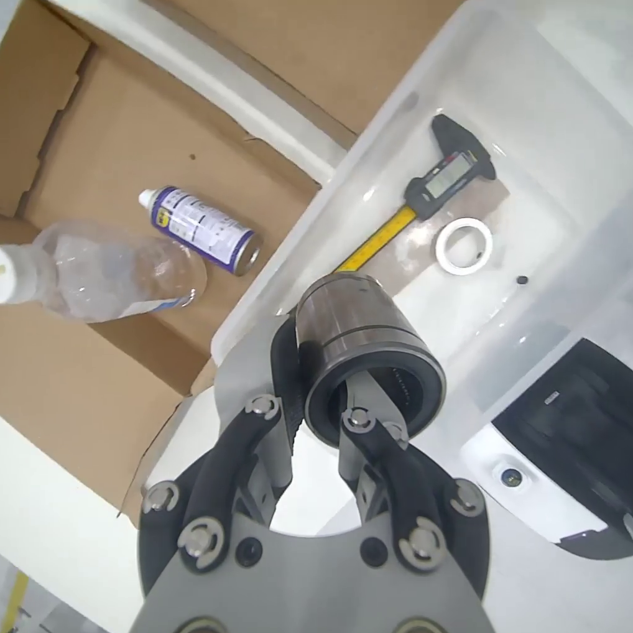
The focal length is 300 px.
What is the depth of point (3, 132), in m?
0.258
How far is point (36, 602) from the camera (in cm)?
174.7
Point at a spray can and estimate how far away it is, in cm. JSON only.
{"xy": [199, 227], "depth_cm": 25.5}
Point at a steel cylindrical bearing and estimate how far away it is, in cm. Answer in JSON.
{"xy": [364, 355], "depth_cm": 10.7}
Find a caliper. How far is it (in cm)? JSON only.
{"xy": [447, 178], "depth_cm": 24.7}
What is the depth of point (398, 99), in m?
0.172
